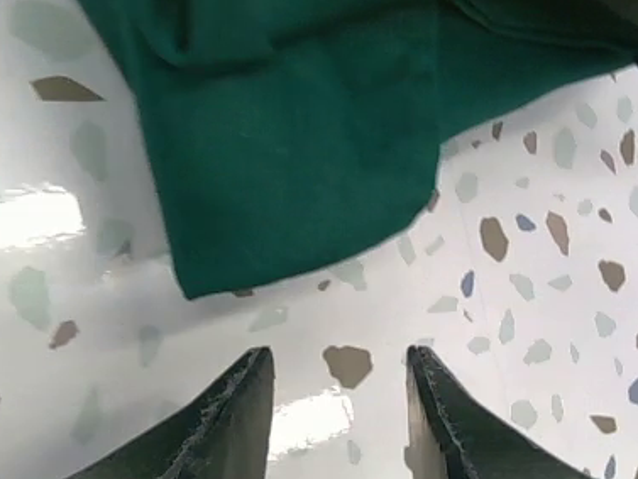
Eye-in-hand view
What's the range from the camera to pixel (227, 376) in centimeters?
12.6
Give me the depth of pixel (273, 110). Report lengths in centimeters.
16.3
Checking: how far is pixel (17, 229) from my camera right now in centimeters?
18.4
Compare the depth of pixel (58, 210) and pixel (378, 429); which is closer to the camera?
pixel (58, 210)
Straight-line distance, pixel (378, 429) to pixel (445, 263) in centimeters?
6.9
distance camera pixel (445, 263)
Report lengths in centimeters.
25.5
